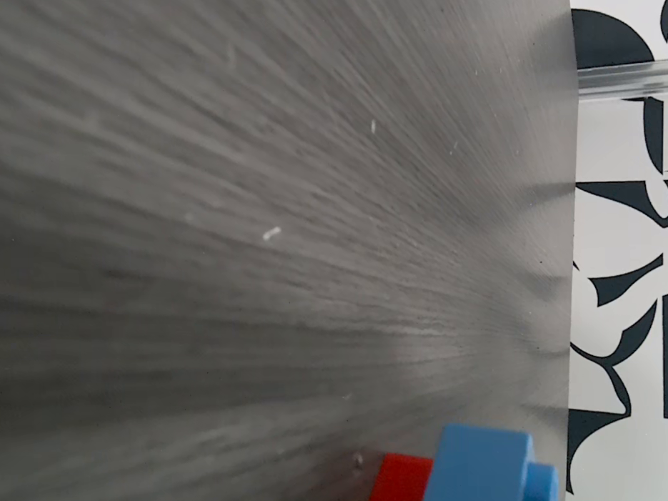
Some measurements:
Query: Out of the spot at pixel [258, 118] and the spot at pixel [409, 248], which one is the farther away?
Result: The spot at pixel [409, 248]
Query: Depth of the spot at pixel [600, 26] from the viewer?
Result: About 0.609 m
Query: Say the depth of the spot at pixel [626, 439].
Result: About 0.580 m
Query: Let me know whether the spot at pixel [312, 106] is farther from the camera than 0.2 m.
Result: Nope
